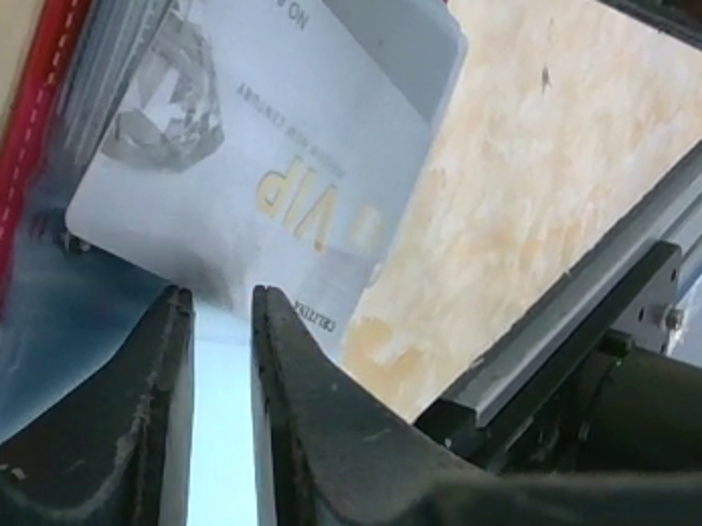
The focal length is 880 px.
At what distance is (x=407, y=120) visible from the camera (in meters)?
0.185

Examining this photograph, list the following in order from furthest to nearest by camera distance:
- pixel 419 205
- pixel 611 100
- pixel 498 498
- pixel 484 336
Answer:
pixel 611 100 > pixel 484 336 > pixel 419 205 > pixel 498 498

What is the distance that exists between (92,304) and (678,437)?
10.00 inches

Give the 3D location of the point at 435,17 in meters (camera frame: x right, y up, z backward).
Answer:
(0.017, 0.051, -0.182)

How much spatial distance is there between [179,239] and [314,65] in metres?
0.040

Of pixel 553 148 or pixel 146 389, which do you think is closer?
pixel 146 389

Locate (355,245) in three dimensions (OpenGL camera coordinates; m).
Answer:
(0.000, 0.004, -0.185)

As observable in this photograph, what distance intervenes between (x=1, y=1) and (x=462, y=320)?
188mm

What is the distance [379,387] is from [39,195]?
0.136 m

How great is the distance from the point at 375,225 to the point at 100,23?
0.274ft

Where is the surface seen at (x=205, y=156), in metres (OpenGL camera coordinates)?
(-0.024, 0.017, -0.139)

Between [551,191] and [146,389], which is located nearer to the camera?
[146,389]

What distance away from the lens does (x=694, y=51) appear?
1.307 feet

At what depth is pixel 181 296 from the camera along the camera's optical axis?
0.137m

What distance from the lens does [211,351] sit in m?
0.163

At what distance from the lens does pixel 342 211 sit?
6.93 inches

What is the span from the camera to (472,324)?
0.928ft

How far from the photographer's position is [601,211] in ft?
1.164

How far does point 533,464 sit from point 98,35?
0.256 metres

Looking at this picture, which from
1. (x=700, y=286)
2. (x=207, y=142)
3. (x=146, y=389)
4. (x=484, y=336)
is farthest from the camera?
(x=700, y=286)

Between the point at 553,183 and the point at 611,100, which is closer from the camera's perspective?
the point at 553,183

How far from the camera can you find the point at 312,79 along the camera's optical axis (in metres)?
0.155

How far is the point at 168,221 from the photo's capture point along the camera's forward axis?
0.138 m
